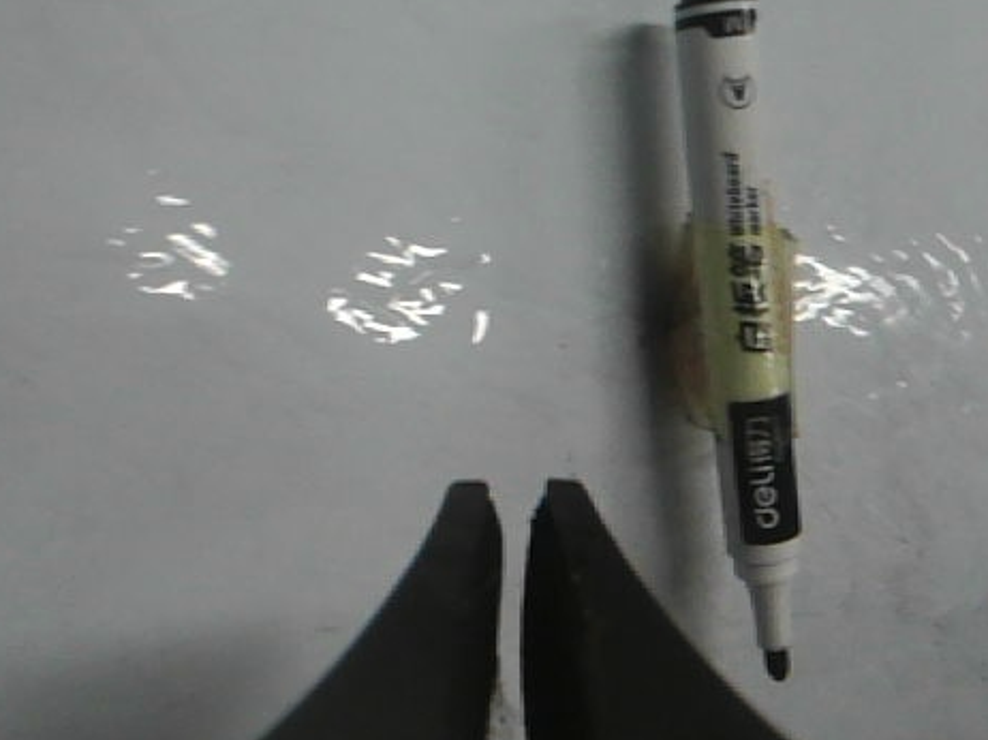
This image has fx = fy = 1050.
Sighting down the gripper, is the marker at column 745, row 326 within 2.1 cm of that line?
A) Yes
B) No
B) No
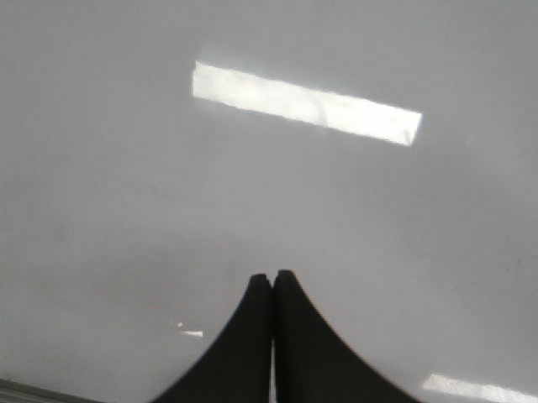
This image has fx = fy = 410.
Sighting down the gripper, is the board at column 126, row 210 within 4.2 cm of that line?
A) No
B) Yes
A) No
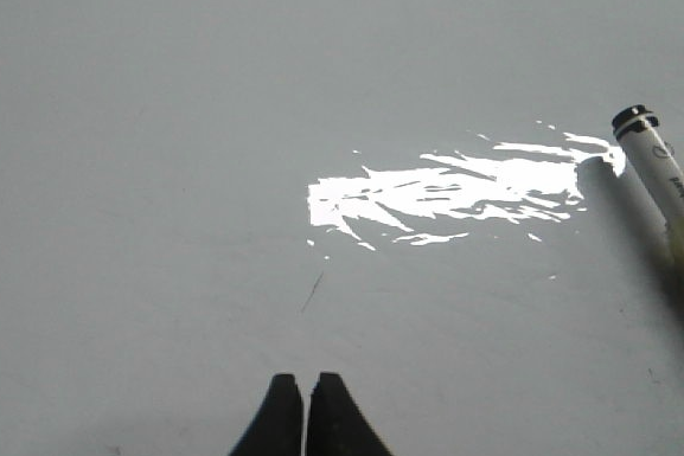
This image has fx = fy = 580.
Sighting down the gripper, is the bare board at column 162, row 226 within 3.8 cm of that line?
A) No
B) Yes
A) No
